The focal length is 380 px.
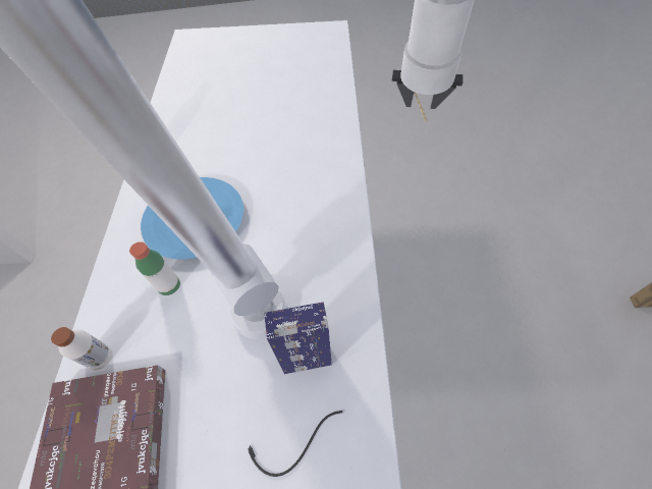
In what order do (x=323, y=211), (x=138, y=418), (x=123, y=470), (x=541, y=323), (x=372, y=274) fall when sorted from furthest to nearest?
(x=541, y=323) → (x=323, y=211) → (x=372, y=274) → (x=138, y=418) → (x=123, y=470)

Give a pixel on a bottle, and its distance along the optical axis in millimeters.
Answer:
(82,347), 654 millimeters

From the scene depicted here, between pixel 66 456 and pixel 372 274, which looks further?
pixel 372 274

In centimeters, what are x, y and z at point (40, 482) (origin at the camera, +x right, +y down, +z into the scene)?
(-44.1, 36.7, 59.2)

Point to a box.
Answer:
[300,337]

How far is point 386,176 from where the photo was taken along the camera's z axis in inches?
85.64

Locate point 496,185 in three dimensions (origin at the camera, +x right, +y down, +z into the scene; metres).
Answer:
(0.937, -0.322, 2.109)

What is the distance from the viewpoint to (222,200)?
0.92m

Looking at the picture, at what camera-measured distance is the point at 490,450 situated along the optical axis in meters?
1.42

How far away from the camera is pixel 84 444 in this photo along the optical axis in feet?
2.03

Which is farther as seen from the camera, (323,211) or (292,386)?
(323,211)

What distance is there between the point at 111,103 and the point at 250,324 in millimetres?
496

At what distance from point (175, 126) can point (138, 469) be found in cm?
84.9

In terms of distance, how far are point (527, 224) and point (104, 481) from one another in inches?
78.52

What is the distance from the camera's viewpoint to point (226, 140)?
1048 mm

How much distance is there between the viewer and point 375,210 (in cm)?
204.9

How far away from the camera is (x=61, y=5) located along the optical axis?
0.801 ft

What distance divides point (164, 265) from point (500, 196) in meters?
1.85

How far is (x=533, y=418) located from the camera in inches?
58.16
